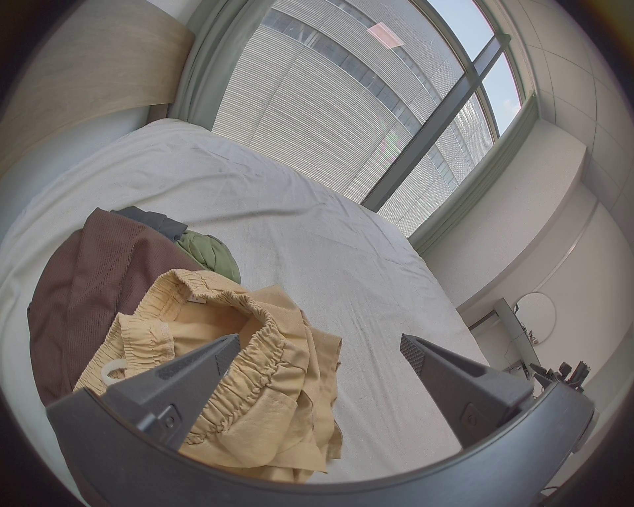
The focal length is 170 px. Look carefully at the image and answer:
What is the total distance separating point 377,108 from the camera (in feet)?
3.092

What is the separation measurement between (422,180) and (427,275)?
922 millimetres

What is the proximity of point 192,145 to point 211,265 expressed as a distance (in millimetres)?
617

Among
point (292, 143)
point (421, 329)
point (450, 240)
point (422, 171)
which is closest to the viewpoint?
point (421, 329)

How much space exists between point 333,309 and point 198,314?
0.270m

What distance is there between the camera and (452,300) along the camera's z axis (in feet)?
5.211

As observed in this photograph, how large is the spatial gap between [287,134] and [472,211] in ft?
6.972

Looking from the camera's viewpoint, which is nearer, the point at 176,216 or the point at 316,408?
the point at 316,408

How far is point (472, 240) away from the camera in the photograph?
1.514 meters

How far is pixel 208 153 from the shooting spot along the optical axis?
1.734 feet

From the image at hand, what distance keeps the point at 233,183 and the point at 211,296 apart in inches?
17.78

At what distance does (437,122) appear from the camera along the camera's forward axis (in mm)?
973

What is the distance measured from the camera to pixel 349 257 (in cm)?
57.2

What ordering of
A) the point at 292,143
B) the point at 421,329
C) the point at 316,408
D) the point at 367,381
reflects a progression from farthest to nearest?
the point at 292,143 → the point at 421,329 → the point at 367,381 → the point at 316,408

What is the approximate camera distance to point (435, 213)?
62.50 inches

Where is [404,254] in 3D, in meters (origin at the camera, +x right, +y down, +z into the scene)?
(0.565, -0.001, 1.030)

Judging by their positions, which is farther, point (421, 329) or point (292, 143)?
point (292, 143)

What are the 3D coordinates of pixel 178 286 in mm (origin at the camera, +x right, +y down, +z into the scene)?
(-156, 37, 160)

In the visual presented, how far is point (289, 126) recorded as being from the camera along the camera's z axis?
3.048 feet

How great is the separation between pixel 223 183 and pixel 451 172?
1957 millimetres

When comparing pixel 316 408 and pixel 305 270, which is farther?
pixel 305 270

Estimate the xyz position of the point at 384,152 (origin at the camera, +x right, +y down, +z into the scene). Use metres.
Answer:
(0.554, -0.828, 1.210)

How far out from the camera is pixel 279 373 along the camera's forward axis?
4.03 inches
